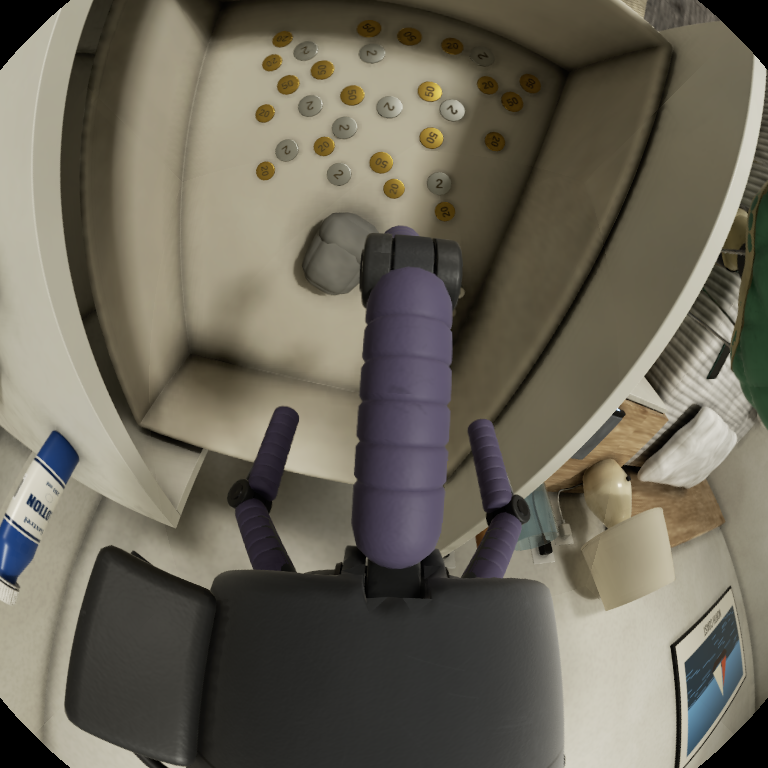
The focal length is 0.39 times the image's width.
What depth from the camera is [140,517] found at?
0.444m

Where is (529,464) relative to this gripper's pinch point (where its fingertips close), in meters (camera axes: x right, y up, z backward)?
(0.105, -0.063, -0.066)

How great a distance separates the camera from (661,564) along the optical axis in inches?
15.07

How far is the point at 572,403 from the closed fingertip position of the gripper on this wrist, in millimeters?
127

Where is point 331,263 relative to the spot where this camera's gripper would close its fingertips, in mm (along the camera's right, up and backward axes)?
(-52, 112, -138)

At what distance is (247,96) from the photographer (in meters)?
0.181

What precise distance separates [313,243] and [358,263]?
1.99 inches

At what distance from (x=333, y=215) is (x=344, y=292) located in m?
0.082

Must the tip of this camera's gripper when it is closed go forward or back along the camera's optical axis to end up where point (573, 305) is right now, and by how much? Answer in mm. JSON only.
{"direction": "forward", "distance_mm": 49}

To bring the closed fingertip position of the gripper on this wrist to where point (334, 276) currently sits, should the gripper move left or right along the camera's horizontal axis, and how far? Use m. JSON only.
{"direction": "left", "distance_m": 0.051}

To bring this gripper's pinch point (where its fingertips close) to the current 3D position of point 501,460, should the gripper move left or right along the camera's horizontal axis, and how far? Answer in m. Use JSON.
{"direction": "right", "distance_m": 0.052}

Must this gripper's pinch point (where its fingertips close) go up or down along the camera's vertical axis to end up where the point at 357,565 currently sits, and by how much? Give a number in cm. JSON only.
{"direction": "down", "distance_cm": 3.1}

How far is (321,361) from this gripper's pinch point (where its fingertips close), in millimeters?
293

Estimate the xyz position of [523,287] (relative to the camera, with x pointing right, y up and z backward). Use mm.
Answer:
(124, 86, -236)

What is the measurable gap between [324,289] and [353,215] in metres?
0.083

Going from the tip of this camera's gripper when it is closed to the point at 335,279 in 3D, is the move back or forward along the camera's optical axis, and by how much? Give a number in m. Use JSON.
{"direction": "forward", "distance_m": 0.150}

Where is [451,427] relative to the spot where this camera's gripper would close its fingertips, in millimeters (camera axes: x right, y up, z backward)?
(75, -53, -203)

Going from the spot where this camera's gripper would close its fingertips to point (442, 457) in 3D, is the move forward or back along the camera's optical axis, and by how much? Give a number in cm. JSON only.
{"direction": "back", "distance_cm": 9.1}

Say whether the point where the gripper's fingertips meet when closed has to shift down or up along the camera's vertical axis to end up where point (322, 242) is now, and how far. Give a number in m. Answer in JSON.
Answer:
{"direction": "up", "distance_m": 0.132}

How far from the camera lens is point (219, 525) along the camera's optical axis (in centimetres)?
50.9
